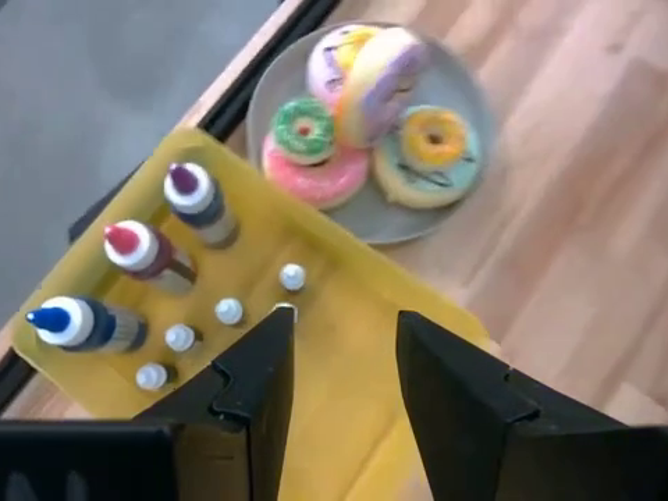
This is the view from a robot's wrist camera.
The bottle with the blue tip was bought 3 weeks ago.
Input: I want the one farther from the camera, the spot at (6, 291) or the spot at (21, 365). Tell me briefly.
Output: the spot at (6, 291)
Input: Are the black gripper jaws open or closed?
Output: Open
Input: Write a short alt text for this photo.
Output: A black gripper reaches over a yellow tray of small bottles beside a plate of colourful donuts.
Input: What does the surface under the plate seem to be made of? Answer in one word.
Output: Wood
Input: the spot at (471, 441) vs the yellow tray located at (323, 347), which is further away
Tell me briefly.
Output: The yellow tray located at (323, 347), I'd say.
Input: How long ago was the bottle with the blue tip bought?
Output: The bottle with the blue tip was bought 3 weeks ago.
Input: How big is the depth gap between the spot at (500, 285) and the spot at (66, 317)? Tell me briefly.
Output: It's 11.2 centimetres deeper.
